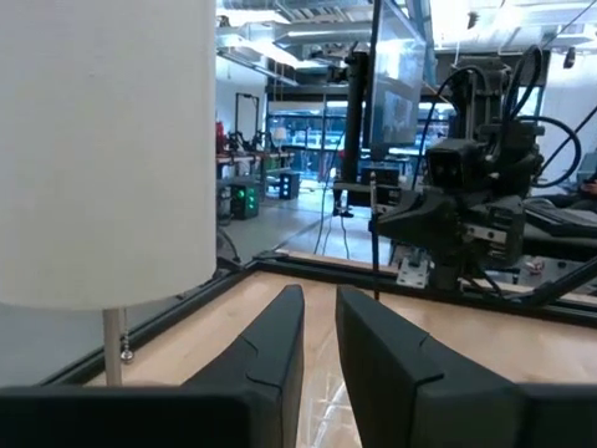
[request] What's the camera's distance to the surface at 277,375?
[reply] In camera coordinates, the surface at 277,375 has a depth of 6.1cm.
[request] delta depth the surface at 213,167 vs the surface at 36,26?
[reply] The surface at 213,167 is more remote from the camera than the surface at 36,26 by 8.7cm.
[request] Can you tell me whether the surface at 167,264 or the surface at 98,59 is closer to the camera?
[reply] Out of the surface at 167,264 and the surface at 98,59, closest to the camera is the surface at 98,59.
